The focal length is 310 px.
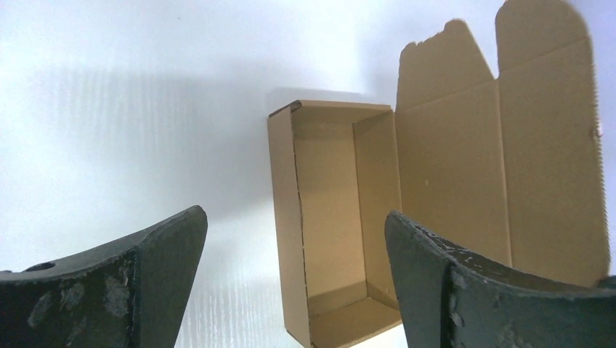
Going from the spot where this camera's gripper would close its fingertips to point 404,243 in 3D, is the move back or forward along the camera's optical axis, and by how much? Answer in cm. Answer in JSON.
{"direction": "back", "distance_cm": 3.2}

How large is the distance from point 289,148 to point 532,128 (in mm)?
146

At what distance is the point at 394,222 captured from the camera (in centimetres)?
13.2

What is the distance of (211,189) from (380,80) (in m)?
0.206

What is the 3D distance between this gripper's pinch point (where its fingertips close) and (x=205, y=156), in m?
0.110

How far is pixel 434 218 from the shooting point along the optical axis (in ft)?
0.752

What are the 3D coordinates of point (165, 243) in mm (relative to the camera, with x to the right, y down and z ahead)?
(-48, 23, 106)

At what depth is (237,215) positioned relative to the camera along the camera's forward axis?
24.0cm

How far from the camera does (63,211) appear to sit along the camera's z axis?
0.607ft

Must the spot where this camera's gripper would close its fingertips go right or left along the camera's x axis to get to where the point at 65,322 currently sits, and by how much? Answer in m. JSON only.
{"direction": "left", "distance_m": 0.043}

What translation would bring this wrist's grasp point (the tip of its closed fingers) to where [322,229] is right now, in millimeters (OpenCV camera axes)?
(19, 30, 131)

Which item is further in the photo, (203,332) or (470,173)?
(203,332)

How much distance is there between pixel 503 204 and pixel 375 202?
11.4cm

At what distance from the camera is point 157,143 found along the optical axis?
0.213 m

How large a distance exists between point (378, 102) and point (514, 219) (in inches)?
7.15

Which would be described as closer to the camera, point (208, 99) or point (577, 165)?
point (577, 165)

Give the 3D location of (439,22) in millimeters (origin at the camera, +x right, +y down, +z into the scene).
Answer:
(164, -189, 383)

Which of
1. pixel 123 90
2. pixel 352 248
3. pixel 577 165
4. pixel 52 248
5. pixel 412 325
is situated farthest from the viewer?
pixel 352 248

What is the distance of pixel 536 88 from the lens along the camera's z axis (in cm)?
16.2

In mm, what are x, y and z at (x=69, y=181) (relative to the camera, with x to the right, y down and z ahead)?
(-144, 3, 187)

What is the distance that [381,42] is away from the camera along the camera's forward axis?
12.96 inches

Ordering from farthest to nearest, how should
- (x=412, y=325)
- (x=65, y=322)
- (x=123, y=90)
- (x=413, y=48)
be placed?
(x=413, y=48) > (x=123, y=90) > (x=412, y=325) > (x=65, y=322)

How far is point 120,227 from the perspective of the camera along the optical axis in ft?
0.655

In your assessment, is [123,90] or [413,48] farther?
[413,48]

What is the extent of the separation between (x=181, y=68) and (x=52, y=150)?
96 mm

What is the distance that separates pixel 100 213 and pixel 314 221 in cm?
16.0

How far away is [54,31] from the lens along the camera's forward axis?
7.36 inches
